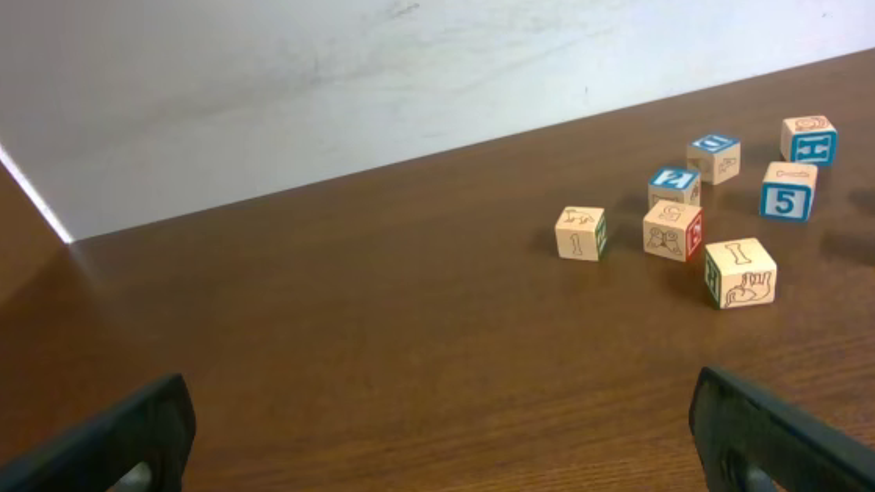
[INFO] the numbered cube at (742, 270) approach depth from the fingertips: 184 millimetres
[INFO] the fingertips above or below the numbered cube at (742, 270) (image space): below
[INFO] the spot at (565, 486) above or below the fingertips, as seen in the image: below
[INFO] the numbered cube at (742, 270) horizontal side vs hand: right
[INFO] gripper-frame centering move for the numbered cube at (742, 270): right 176 millimetres, down 87 millimetres
